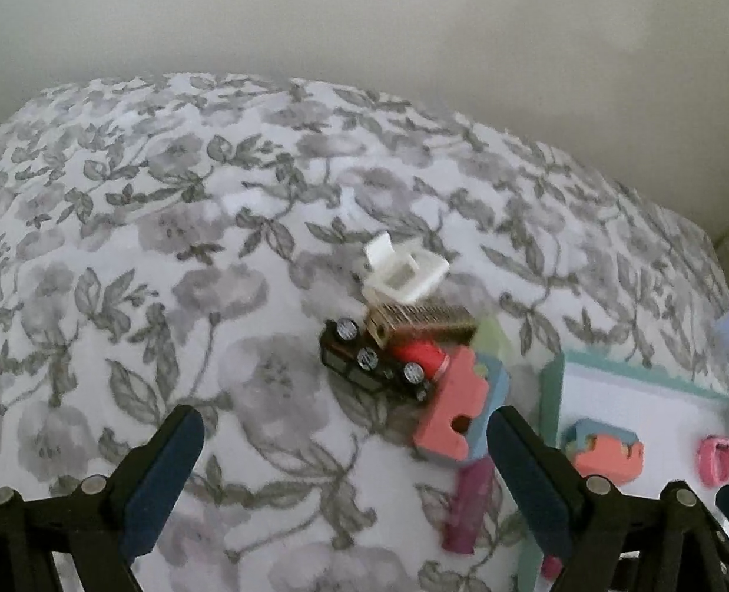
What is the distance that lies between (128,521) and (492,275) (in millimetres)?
272

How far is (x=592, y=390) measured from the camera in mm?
229

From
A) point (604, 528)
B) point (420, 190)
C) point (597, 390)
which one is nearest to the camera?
point (604, 528)

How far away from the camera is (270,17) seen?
1.211 ft

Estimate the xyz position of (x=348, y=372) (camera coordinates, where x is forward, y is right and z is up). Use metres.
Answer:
(0.196, -0.009, -0.042)

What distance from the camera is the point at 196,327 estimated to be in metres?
0.22

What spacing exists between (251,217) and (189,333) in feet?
0.35

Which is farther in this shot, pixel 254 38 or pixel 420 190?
pixel 254 38

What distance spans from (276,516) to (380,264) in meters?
0.17

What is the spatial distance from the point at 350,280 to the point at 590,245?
24.4cm

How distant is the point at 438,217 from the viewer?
11.35 inches

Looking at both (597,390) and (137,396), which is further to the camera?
(597,390)

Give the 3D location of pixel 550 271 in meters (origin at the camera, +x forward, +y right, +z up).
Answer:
(0.282, 0.161, 0.022)

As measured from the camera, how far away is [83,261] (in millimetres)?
229

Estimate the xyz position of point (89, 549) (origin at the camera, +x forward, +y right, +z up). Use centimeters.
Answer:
(4.0, -5.1, -4.7)

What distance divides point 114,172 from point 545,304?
1.392ft

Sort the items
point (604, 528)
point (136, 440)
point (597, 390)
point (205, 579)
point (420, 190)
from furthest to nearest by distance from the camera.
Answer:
point (420, 190) > point (597, 390) > point (136, 440) > point (205, 579) > point (604, 528)

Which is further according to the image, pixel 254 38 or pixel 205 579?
pixel 254 38

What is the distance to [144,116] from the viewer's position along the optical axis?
1.143 ft

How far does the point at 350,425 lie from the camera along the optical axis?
20.2cm

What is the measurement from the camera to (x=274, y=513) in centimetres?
16.8

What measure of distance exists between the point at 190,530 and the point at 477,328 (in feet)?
0.72

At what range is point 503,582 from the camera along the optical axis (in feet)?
0.52
